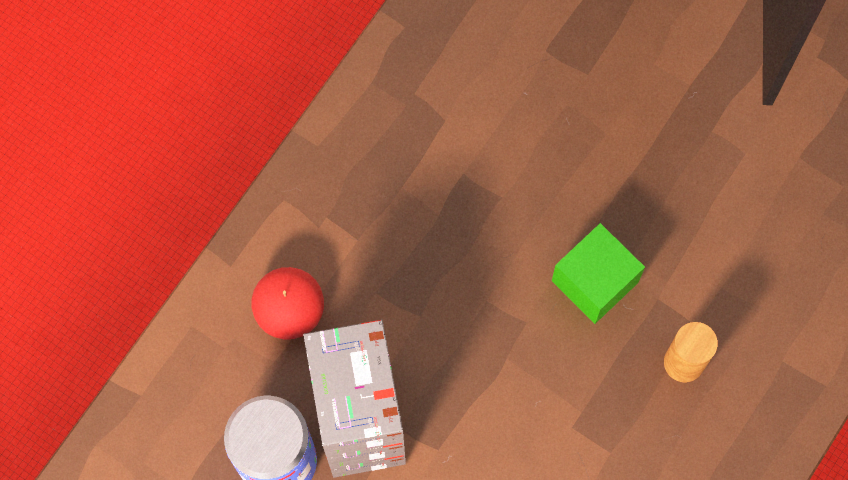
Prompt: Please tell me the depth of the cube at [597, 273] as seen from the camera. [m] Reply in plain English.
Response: Looks like 1.57 m.

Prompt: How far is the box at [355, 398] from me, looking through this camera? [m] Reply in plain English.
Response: Roughly 1.44 m.

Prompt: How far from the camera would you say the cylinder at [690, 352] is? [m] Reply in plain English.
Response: I'd estimate 1.53 m.

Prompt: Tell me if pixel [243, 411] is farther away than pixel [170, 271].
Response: nope

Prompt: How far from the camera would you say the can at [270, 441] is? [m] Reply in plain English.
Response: Close to 1.47 m.

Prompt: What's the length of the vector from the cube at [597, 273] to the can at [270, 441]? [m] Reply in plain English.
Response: About 0.31 m apart.

